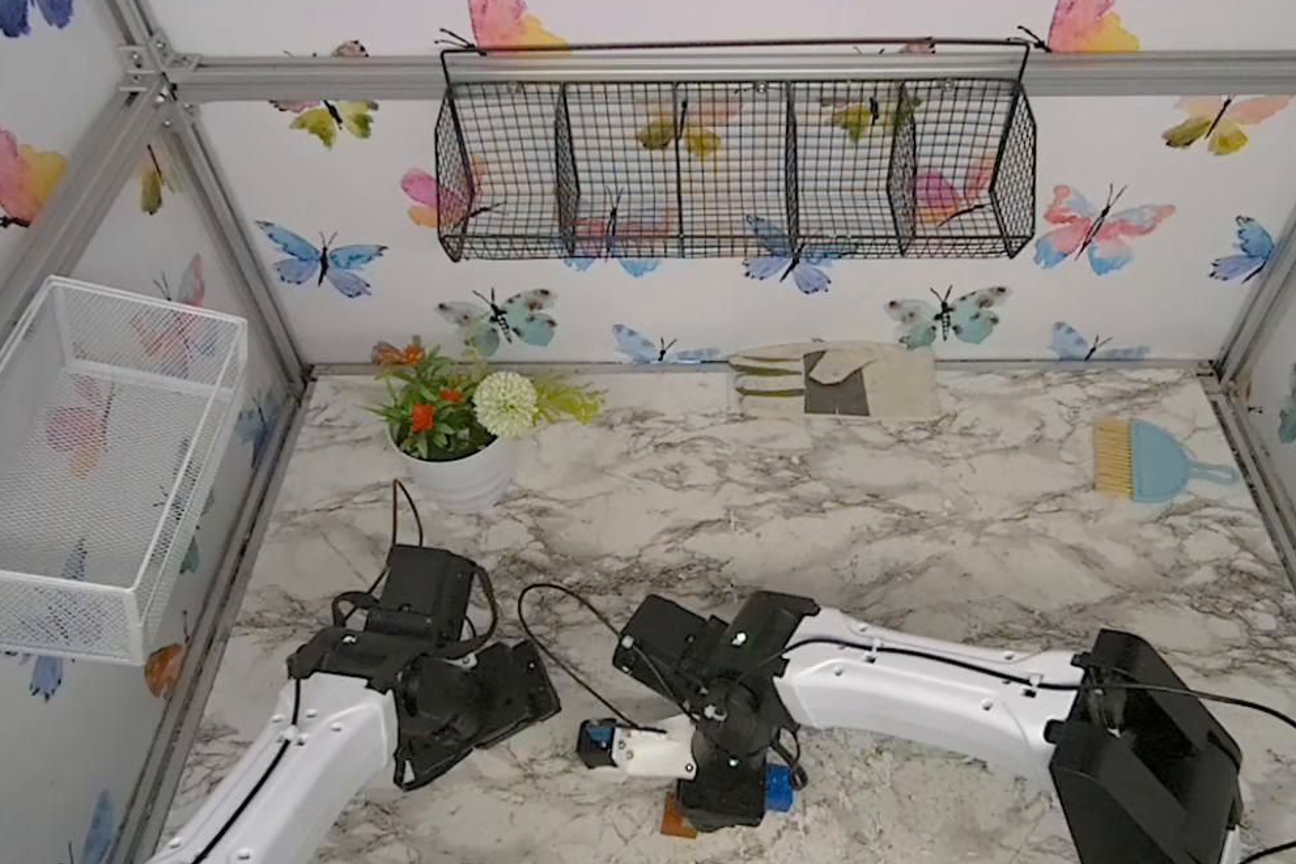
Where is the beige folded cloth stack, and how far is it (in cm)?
(891, 381), 122.6 cm
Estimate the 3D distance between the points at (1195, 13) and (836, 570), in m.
0.639
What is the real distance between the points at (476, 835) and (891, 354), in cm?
73.7
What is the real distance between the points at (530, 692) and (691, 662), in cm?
17.2
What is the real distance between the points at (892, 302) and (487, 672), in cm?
69.2
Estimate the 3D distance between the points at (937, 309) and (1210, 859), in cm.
81.8
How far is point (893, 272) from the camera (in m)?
1.175
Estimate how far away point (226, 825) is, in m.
0.477
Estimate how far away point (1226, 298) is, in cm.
118.3
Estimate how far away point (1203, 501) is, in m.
1.106
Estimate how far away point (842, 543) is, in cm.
106.6
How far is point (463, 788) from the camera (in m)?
0.902
